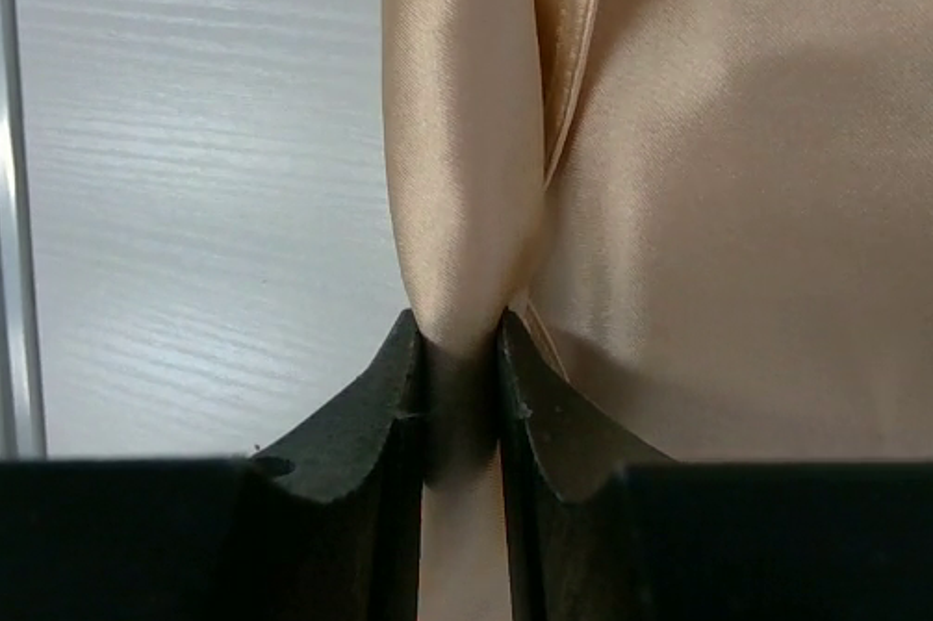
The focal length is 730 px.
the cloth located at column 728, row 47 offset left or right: right by 4.6 centimetres
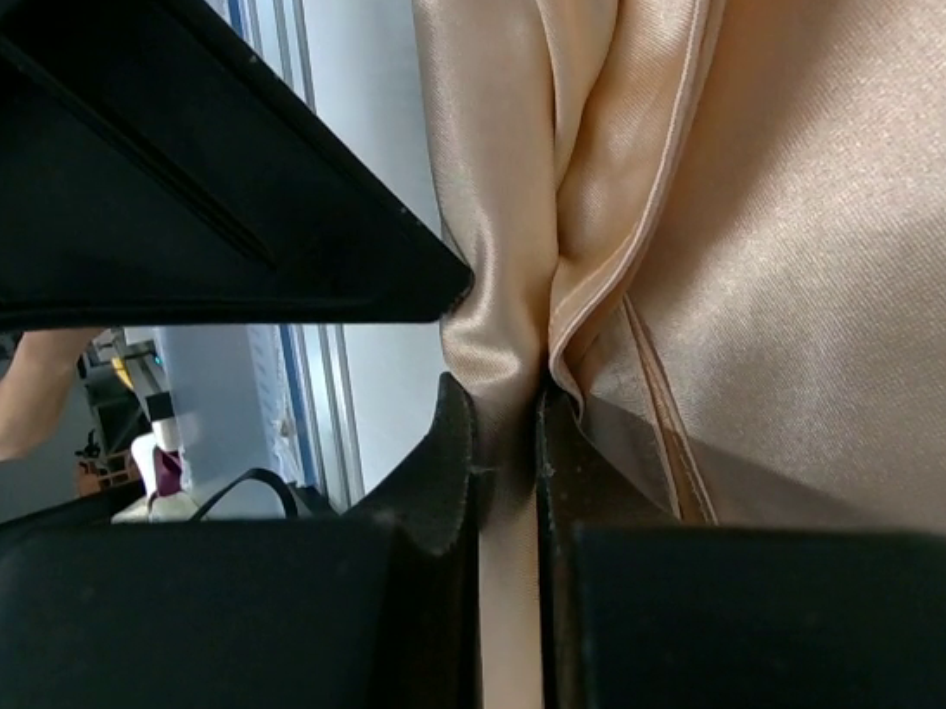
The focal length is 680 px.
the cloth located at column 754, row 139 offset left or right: right by 3.6 centimetres
